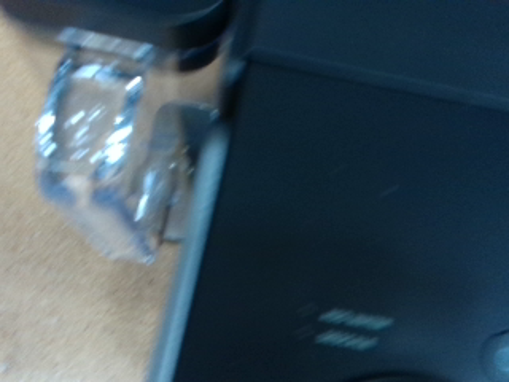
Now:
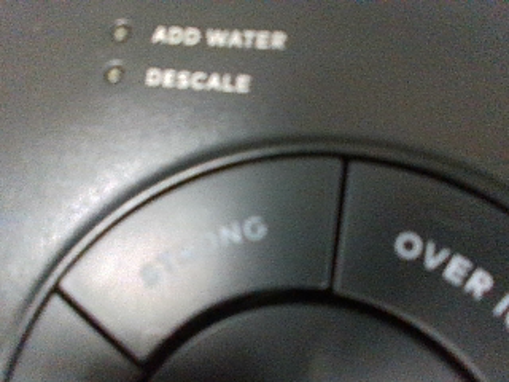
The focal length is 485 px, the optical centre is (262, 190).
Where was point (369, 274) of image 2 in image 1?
out of view
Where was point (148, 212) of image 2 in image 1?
out of view
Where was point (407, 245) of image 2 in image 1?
out of view
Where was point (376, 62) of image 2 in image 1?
[433, 337]
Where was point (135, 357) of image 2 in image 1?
out of view
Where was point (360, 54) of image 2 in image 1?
[426, 333]
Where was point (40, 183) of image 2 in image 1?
out of view
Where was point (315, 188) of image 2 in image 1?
out of view
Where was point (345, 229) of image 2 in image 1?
out of view
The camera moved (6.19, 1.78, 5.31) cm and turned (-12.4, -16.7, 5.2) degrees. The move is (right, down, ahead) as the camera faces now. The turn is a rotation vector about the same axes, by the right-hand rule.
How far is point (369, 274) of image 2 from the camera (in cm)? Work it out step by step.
Match in image 1: out of view, so can't triangulate
Depth by eye ≈ 4.5 cm
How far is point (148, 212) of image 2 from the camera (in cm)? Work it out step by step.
Match in image 1: out of view, so can't triangulate
Depth by eye ≈ 5.0 cm
